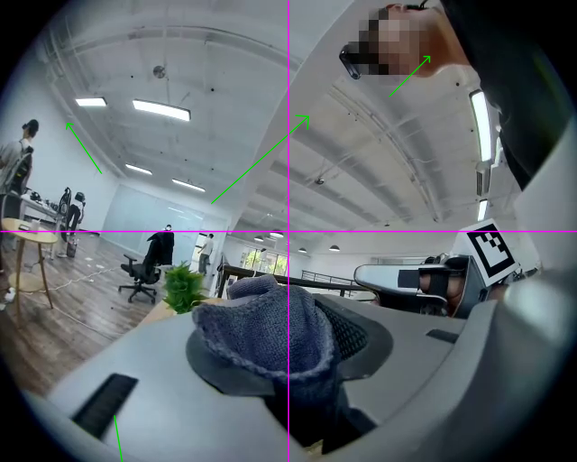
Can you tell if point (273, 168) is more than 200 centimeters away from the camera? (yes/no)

yes

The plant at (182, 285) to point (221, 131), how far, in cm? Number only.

351

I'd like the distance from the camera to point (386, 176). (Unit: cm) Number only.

284

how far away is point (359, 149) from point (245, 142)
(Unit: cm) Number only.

255

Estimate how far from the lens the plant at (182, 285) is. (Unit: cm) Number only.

43

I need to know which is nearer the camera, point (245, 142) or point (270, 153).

point (270, 153)

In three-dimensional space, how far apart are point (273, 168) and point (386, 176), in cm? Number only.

297

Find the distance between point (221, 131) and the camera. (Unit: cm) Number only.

256

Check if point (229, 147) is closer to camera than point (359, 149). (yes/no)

no

